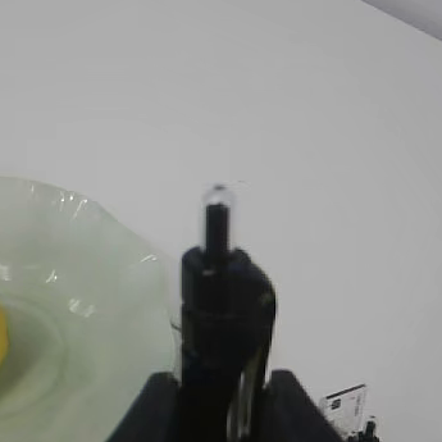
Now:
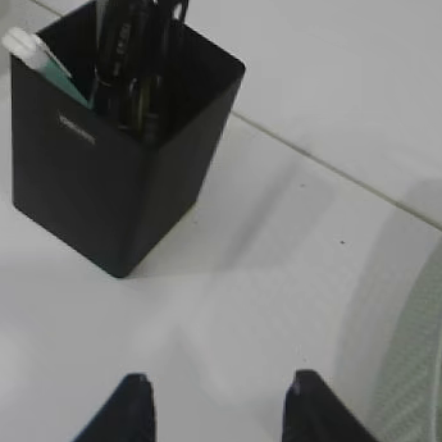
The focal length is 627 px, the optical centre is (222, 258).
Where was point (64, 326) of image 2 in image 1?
out of view
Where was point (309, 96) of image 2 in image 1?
[440, 417]
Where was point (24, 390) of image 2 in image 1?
out of view
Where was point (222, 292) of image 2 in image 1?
out of view
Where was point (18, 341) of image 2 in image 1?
out of view
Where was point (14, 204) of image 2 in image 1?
out of view
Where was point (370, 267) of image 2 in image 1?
out of view
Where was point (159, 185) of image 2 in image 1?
out of view
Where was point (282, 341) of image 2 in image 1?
out of view
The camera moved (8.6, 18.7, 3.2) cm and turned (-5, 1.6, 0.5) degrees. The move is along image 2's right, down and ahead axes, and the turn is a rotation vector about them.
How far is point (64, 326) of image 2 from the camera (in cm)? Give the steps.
Same point in image 1: out of view, so can't triangulate
Estimated depth ≈ 30.2 cm
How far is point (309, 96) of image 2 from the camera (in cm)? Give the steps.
Same point in image 1: (440, 417)
Lens distortion: small
Without the rotation = (440, 417) rotated by (5, -1.6, -0.5) degrees = (418, 357)
Parallax in y = 357 - 96 = 261 px
Pixels from centre = 357 - 258 = 99 px
Depth = (focal length × move down - pixels from centre × move ahead) / parallax = (627 × 18.7 - 99 × 3.2) / 261 = (11724.9 - 316.8) / 261 = 11408.1 / 261 = 43.7 cm
